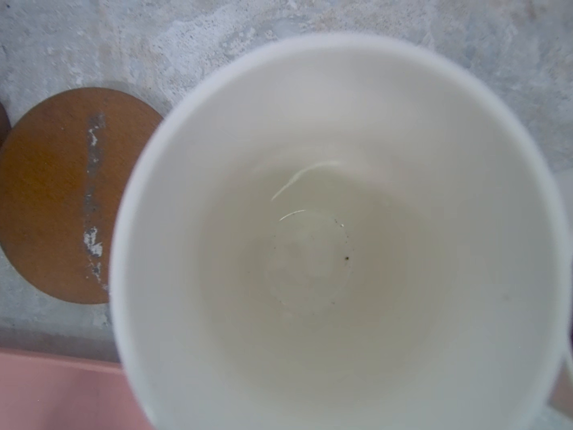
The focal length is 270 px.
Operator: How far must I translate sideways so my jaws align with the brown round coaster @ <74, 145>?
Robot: Left by 12.6 centimeters.
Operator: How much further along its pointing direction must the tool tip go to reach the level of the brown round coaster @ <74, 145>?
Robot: 9.4 centimeters.
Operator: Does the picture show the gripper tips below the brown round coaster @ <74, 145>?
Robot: Yes.
